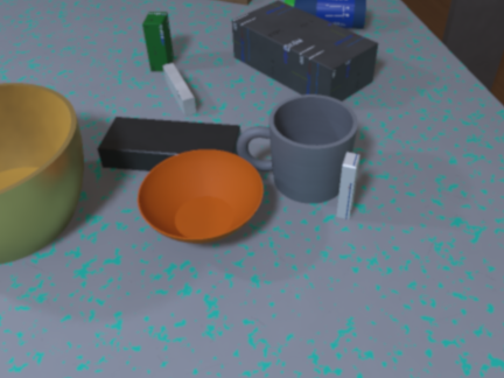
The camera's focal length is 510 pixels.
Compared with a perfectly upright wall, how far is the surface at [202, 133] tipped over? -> ~90°
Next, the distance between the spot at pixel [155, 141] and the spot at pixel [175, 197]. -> ~6.5 cm
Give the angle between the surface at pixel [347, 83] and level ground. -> ~90°
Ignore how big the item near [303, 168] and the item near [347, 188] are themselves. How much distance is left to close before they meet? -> ~0.5 cm
